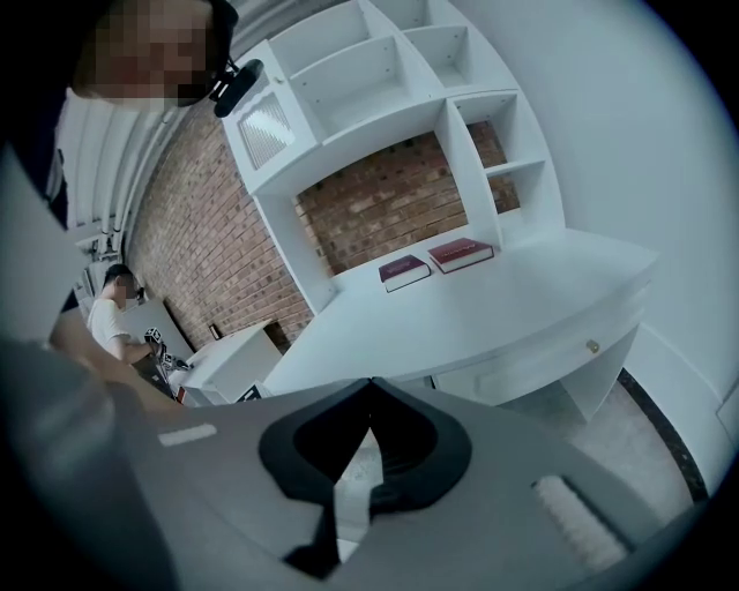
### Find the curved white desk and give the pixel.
x=486, y=311

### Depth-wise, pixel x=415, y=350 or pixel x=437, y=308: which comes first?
Pixel x=415, y=350

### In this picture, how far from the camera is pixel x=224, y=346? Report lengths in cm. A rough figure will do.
~94 centimeters

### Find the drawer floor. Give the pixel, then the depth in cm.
Not visible

